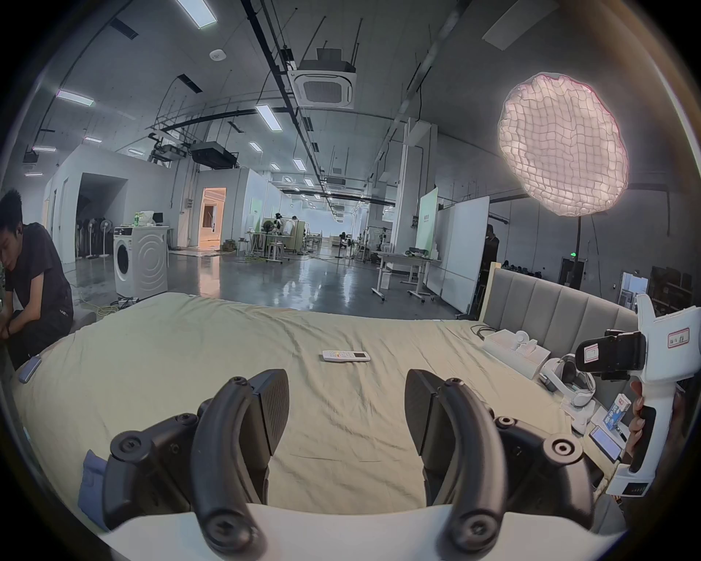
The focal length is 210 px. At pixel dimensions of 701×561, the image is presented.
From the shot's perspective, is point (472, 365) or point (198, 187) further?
point (198, 187)

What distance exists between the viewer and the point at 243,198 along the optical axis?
6.061 metres

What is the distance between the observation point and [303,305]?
2.680m

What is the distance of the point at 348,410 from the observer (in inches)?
16.74

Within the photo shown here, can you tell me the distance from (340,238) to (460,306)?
4.765m

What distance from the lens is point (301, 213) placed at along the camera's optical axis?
689.1 cm

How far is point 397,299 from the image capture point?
3417mm

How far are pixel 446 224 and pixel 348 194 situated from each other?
4.323 metres

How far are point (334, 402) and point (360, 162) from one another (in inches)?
319.92

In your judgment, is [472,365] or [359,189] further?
[359,189]

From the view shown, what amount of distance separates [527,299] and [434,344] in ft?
1.835

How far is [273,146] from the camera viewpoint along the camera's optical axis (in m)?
6.042

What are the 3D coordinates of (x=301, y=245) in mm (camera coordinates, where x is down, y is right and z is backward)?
(-1201, -1630, -6681)

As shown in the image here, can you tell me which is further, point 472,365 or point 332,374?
point 472,365

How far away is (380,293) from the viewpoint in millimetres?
3409

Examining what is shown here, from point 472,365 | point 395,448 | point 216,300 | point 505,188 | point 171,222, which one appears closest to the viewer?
point 395,448

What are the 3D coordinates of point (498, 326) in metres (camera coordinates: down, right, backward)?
(0.262, 0.856, -0.988)

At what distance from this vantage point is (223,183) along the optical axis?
19.214 ft

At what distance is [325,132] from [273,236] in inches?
157.09

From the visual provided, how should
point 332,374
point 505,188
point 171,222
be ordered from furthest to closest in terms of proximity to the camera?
point 505,188
point 171,222
point 332,374

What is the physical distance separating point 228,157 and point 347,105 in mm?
4805

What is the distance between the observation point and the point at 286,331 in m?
0.785

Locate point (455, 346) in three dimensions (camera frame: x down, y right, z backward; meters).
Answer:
(0.282, 0.451, -0.797)
